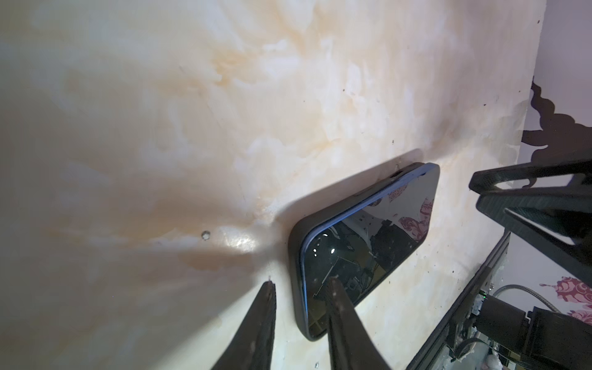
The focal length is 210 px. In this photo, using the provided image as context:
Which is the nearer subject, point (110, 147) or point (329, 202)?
point (110, 147)

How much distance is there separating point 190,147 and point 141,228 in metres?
0.031

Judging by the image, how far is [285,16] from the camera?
3.55 inches

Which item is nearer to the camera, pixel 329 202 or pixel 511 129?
pixel 329 202

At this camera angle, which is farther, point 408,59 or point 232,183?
point 408,59

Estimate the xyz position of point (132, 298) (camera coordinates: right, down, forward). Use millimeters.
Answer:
(-59, 40, 72)

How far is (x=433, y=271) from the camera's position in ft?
0.827

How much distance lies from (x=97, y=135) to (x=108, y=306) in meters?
0.053

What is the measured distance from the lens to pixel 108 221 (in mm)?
65

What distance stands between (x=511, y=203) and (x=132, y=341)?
0.723 feet

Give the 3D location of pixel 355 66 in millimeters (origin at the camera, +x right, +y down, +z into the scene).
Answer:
(33, -60, 121)

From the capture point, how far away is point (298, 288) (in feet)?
0.359

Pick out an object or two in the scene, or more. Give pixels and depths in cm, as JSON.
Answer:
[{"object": "dark phone case", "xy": [293, 266], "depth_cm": 10.8}]

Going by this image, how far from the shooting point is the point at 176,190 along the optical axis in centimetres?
7.6

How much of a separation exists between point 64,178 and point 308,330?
123mm

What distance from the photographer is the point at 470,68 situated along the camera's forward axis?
0.738ft

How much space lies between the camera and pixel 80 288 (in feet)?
0.210

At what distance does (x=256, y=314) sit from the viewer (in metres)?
0.071
